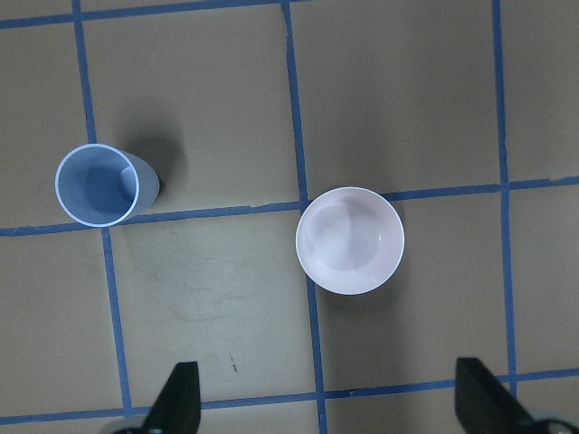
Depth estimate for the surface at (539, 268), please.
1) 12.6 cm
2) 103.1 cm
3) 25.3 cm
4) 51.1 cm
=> 4) 51.1 cm
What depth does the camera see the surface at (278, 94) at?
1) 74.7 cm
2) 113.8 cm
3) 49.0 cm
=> 3) 49.0 cm
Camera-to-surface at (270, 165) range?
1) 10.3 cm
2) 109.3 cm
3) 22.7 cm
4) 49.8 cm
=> 4) 49.8 cm
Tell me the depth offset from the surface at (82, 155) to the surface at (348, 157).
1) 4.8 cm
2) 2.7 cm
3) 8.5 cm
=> 3) 8.5 cm
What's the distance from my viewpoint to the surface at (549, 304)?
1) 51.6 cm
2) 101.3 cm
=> 1) 51.6 cm
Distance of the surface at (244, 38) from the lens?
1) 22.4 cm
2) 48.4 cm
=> 2) 48.4 cm
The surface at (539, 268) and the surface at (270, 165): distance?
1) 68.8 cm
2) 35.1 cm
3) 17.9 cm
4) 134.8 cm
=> 2) 35.1 cm
